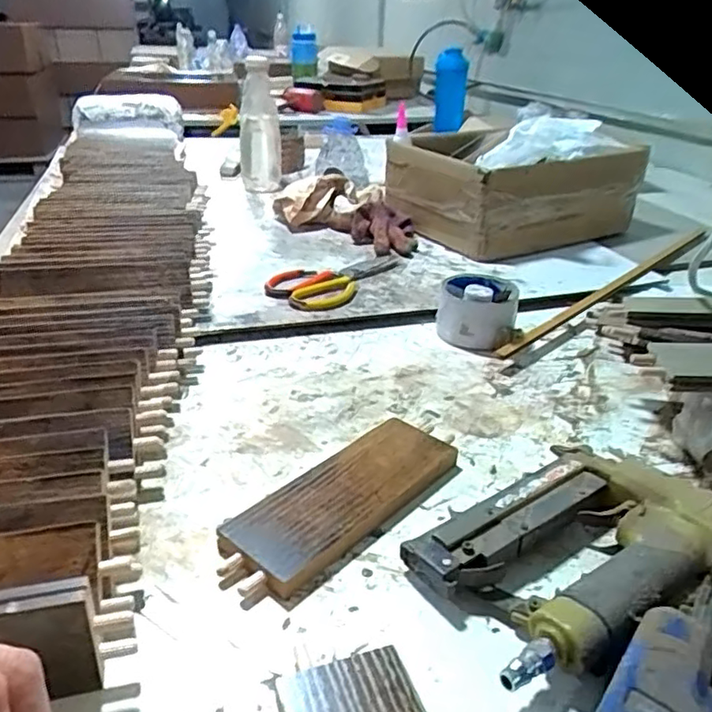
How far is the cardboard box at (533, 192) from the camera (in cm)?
98.9
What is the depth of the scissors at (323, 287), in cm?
78.6
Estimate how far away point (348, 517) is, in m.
0.434
